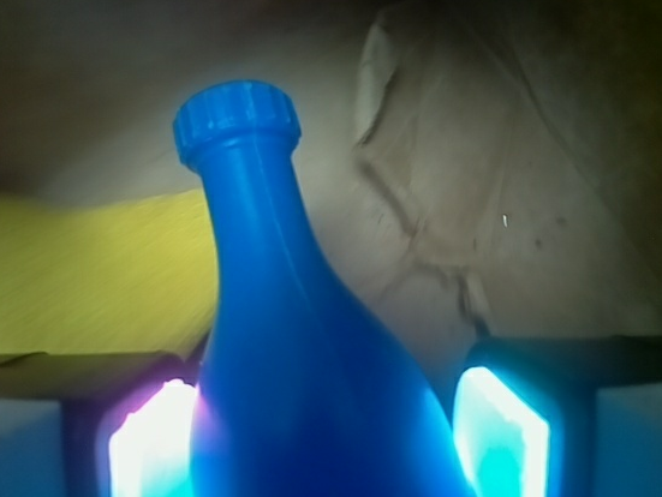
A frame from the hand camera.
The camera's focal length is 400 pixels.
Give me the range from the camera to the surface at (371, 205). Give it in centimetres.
The surface at (371, 205) sits about 10.4 cm away.
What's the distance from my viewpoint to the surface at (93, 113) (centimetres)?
Roughly 9.0 cm from the viewpoint.
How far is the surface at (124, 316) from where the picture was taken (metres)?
0.087 m from the camera.
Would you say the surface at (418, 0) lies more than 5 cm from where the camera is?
Yep
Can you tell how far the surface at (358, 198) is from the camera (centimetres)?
Close to 10.3 cm.
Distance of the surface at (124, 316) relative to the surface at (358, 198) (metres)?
The distance is about 0.063 m.
